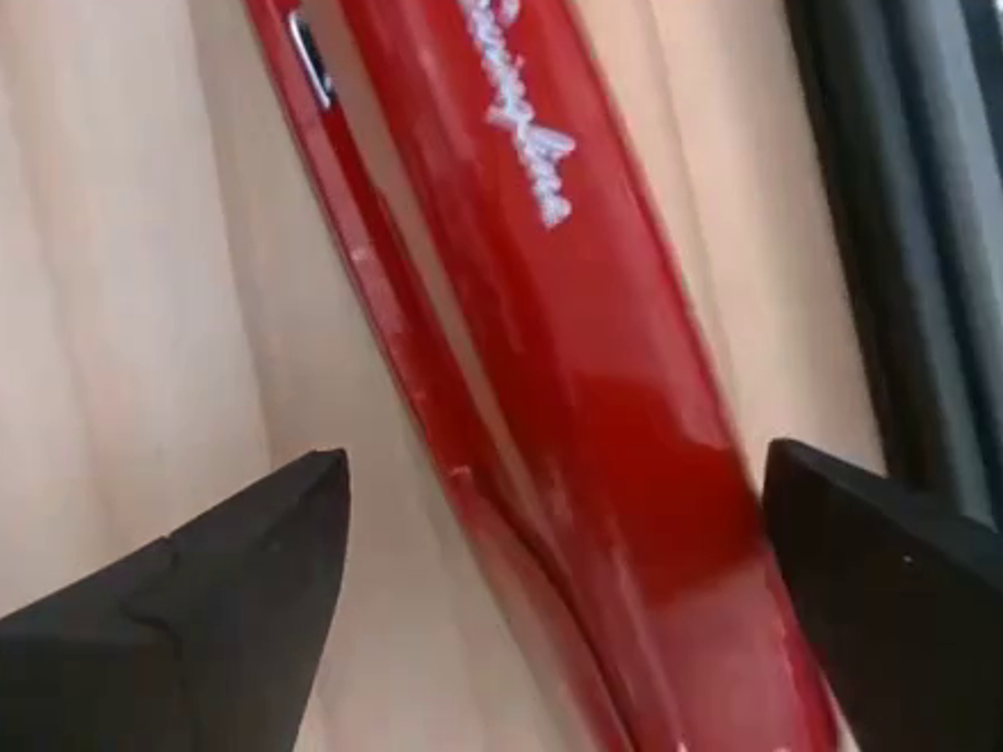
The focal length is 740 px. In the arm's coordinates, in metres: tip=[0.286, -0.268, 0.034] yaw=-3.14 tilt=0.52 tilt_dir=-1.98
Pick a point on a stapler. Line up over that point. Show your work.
Stapler: at (545, 322)
Where the gripper would land: (562, 471)
Offset right in the image ~ -0.008 m
Offset up in the image ~ 0.020 m
Image right, in the arm's axes = (cos(yaw), sin(yaw)) = (cos(-3.14), sin(-3.14)) = (-1.000, -0.002)
Image up, in the arm's axes = (-sin(yaw), cos(yaw)) = (0.002, -1.000)
Move = offset right * image right + offset up * image up = -0.008 * (-1.000, -0.002) + 0.020 * (0.002, -1.000) = (0.008, -0.020) m
New position = tip + move = (0.286, -0.268) + (0.008, -0.020) = (0.294, -0.288) m
Length of the move = sqrt(0.008**2 + (-0.020)**2) = 0.022 m
Lined up before the move (within 0.02 m)? 0.022 >= 0.02, so no
